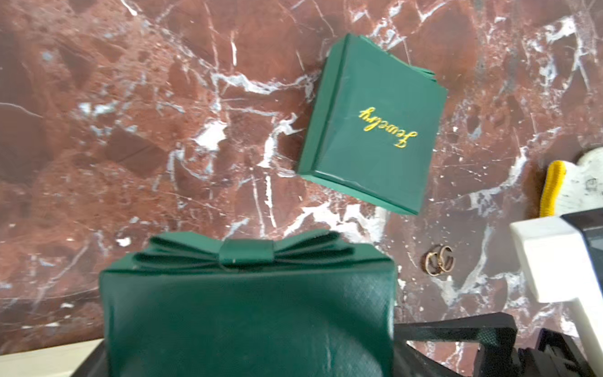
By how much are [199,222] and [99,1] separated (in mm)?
131

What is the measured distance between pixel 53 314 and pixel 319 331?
0.504ft

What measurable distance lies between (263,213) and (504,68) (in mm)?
266

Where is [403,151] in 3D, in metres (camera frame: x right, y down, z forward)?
(0.064, -0.022, 0.207)

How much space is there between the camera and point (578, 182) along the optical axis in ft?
1.115

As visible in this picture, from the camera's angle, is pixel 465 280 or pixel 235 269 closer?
pixel 235 269

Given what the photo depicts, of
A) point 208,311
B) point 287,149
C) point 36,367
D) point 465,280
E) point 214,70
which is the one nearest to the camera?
point 208,311

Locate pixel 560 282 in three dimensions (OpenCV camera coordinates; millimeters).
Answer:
(110, 38, 148)

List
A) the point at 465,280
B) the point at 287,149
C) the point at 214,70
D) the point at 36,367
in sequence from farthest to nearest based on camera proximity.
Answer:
the point at 465,280 → the point at 287,149 → the point at 214,70 → the point at 36,367

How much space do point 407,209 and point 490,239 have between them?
0.140 meters

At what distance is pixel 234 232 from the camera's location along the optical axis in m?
0.194

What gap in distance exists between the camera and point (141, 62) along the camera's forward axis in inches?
6.57

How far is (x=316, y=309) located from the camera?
0.284ft

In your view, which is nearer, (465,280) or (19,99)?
(19,99)

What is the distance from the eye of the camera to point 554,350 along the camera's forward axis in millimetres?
204

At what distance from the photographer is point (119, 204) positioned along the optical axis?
0.533ft

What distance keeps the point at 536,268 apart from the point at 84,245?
222 millimetres

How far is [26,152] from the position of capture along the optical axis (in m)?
0.142

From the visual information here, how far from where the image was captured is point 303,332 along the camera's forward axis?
0.086 m

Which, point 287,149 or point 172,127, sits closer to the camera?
point 172,127

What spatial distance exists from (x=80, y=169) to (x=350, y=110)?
6.21 inches

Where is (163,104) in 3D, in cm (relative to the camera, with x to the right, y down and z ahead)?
(-8.3, -4.7, 17.3)

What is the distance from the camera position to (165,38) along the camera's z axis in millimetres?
173
